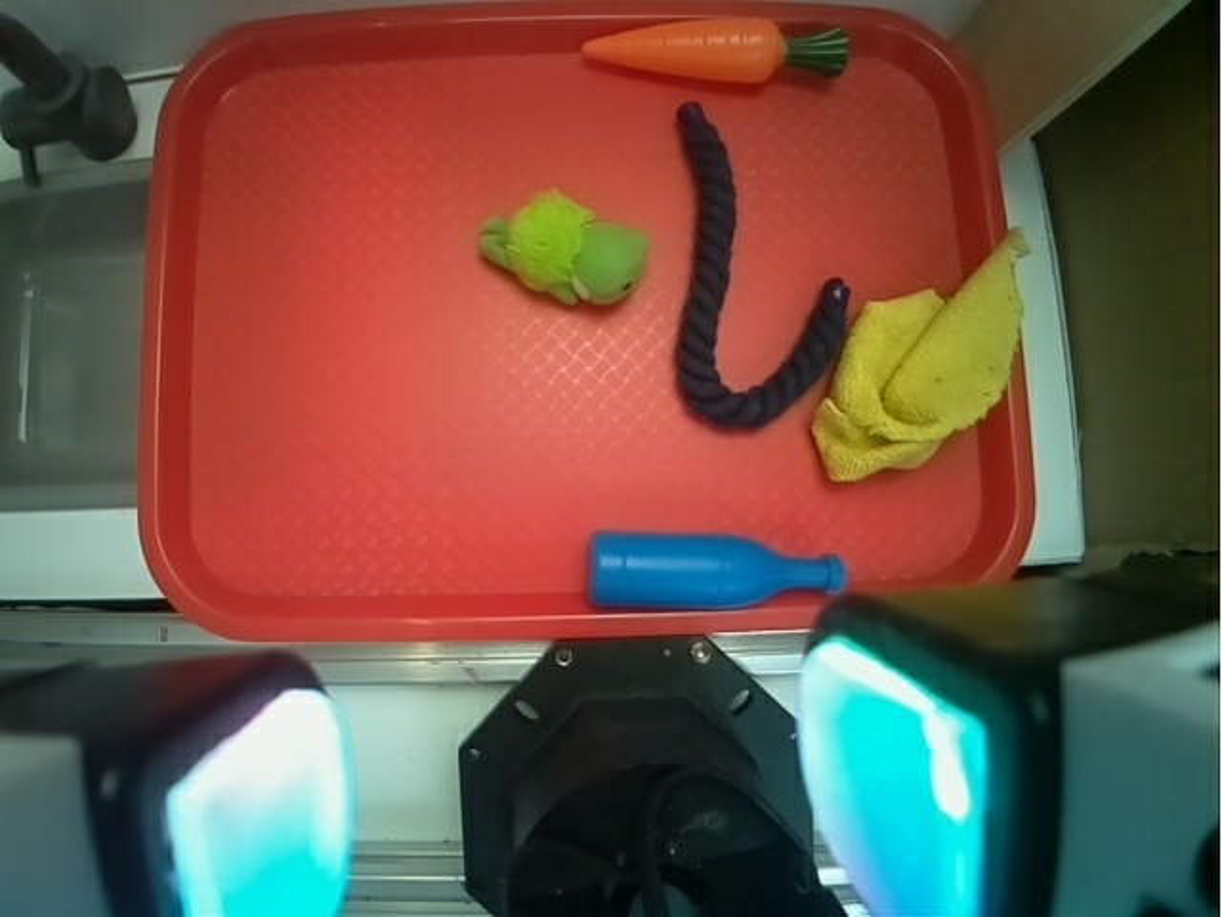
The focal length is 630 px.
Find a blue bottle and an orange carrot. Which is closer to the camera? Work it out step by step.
Blue bottle: at (705, 570), depth ≈ 26.3 cm
Orange carrot: at (697, 46), depth ≈ 29.0 cm
Comparison: 26.3 < 29.0
Closer: blue bottle
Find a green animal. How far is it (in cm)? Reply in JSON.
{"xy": [568, 251], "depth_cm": 26.1}
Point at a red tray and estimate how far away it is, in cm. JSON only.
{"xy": [346, 461], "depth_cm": 29.1}
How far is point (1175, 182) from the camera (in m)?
0.232
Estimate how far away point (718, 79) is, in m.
0.300
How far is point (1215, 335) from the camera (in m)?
0.224
